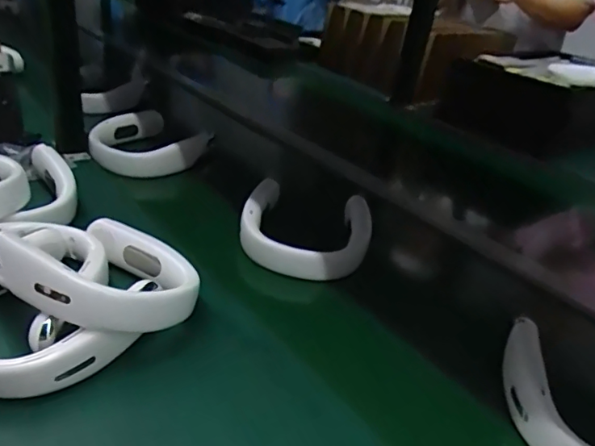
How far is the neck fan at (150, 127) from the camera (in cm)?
95.8
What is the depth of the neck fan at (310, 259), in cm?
74.8
